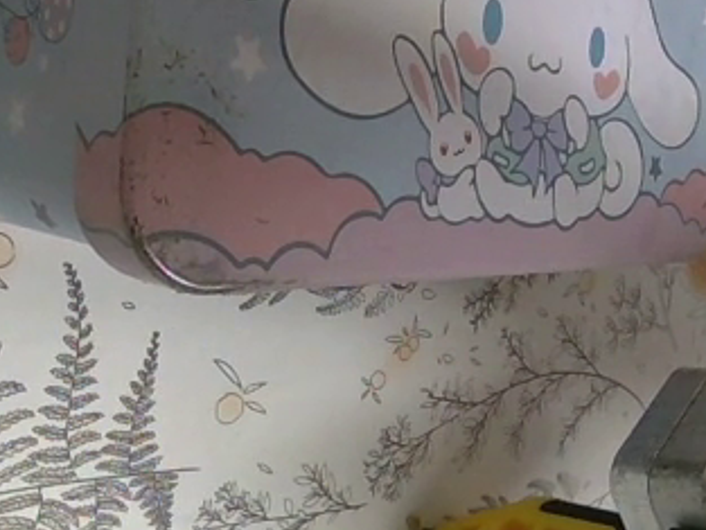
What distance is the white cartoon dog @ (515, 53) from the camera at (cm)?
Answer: 16.1 centimetres
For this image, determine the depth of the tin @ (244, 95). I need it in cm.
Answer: 12.0 centimetres
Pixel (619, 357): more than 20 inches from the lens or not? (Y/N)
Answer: N
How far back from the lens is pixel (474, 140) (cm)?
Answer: 15.6 centimetres
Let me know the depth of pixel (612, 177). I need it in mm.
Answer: 190 millimetres
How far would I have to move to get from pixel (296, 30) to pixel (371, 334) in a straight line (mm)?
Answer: 140 millimetres
